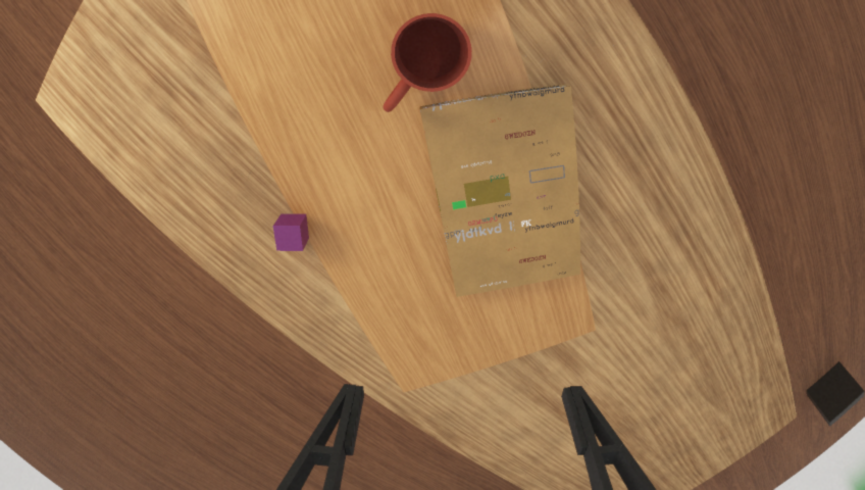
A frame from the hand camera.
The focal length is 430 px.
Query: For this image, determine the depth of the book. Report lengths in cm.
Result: about 45.9 centimetres
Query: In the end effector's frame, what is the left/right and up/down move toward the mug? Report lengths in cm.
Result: left 2.0 centimetres, then up 8.9 centimetres
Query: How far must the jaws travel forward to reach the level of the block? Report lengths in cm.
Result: about 32.1 centimetres
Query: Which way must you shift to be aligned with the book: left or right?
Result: right
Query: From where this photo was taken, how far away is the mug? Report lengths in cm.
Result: about 40.5 centimetres
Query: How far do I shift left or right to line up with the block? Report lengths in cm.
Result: left 17.2 centimetres
